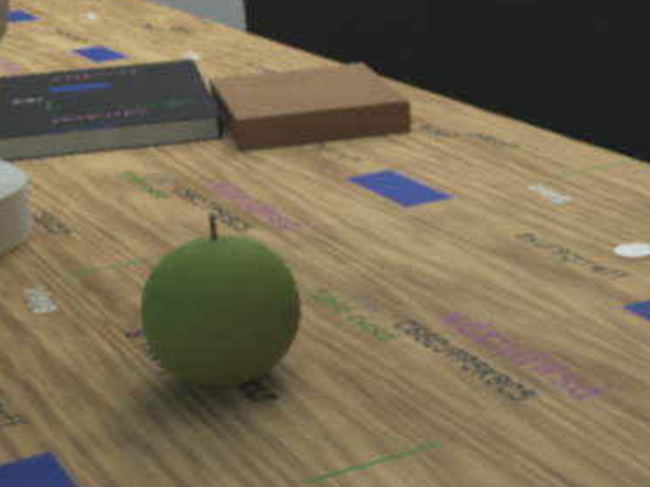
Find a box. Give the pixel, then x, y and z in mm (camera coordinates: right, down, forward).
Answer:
(308, 107), at (-10, -87, 1022)

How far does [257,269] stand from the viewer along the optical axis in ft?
2.021

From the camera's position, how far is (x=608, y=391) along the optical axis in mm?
598

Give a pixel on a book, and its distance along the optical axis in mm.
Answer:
(98,110), 1084 mm

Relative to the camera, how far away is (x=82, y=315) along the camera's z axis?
2.407 ft

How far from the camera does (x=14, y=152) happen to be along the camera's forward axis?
1032 mm

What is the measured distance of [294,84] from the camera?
1095 mm

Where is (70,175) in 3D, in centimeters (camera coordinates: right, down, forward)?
(-15.2, -4.1, 98.5)

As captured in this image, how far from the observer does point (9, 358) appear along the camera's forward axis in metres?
0.687

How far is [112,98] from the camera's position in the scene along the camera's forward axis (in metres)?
1.120

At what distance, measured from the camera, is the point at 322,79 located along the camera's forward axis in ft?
3.629
